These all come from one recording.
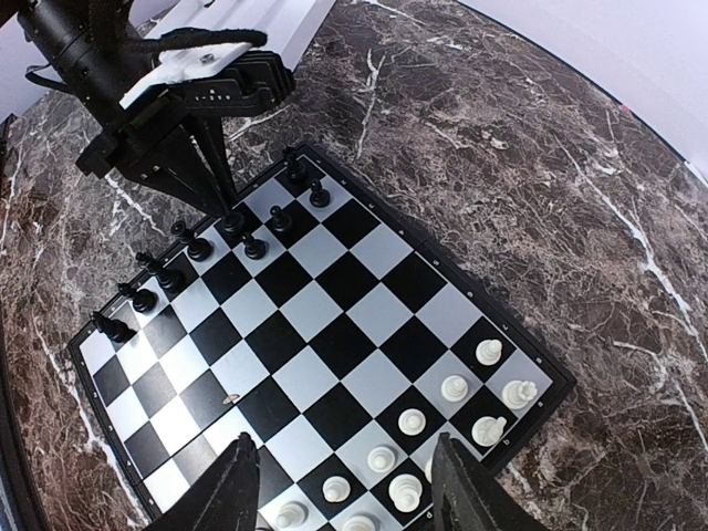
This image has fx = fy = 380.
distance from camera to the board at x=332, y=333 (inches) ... 9.5
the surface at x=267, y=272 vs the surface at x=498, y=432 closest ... surface at x=498, y=432
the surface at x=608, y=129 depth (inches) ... 11.7
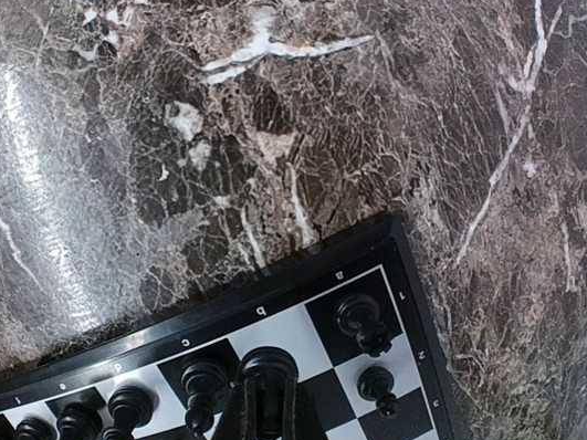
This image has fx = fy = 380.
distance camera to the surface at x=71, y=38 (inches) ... 4.9
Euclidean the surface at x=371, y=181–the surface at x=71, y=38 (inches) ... 5.5
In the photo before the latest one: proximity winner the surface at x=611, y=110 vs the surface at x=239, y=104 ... surface at x=239, y=104
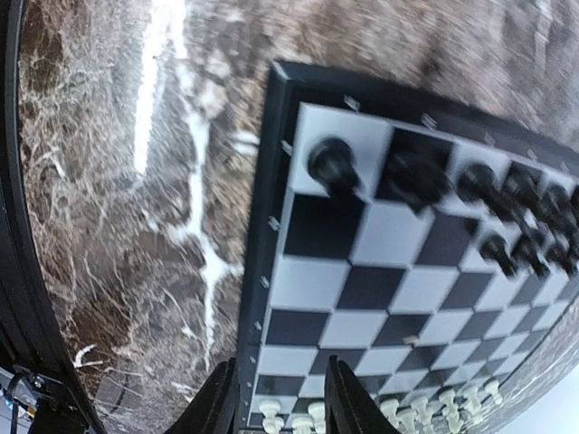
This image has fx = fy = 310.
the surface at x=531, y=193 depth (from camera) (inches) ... 4.3
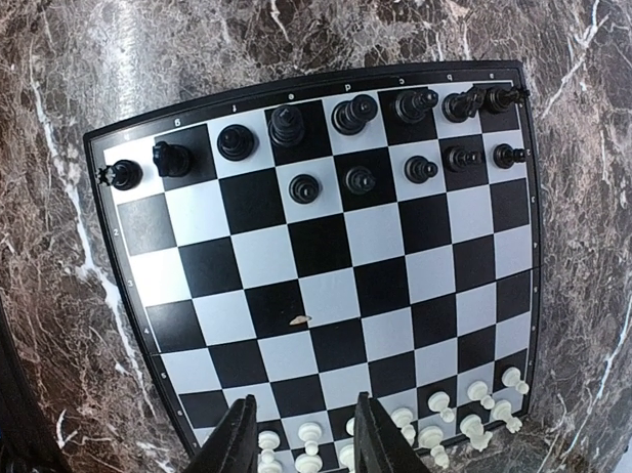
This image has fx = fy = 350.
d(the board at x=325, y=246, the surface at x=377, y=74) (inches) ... 4.0
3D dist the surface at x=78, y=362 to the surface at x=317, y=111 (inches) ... 9.5
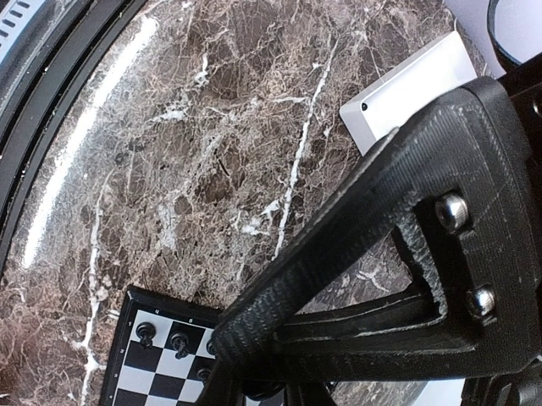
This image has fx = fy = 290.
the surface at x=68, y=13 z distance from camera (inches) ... 7.0
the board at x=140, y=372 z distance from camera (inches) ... 8.9
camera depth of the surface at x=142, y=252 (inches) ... 9.2
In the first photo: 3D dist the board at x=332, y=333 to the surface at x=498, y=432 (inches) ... 4.7
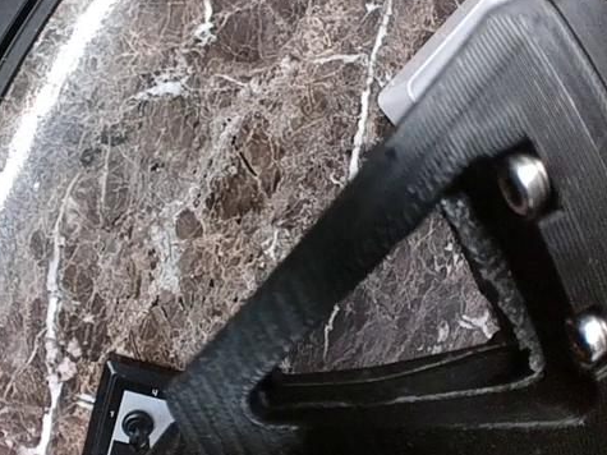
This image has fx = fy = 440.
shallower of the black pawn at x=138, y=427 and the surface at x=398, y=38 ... black pawn at x=138, y=427
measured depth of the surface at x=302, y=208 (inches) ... 10.4
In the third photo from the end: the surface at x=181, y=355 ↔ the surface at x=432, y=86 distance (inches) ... 8.7
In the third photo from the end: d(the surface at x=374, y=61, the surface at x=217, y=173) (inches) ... 4.5
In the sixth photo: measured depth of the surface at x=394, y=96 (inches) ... 10.4
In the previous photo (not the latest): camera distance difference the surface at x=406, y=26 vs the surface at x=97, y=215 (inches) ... 4.0
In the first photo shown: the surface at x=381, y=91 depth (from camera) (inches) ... 13.9
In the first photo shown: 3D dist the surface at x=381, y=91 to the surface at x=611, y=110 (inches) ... 9.8
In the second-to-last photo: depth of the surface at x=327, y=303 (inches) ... 12.3
